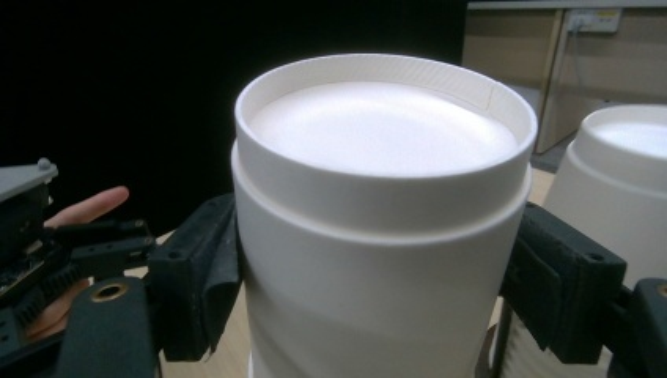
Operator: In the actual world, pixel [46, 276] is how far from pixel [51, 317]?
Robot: About 0.025 metres.
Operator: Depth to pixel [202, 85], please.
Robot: About 0.882 metres from the camera.
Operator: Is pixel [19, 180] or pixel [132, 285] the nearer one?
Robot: Pixel [132, 285], it seems.
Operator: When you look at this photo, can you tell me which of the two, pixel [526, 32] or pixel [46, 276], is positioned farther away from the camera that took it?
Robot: Pixel [526, 32], it's more distant.
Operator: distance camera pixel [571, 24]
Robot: 1.351 metres.
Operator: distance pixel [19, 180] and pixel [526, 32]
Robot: About 1.778 metres apart.
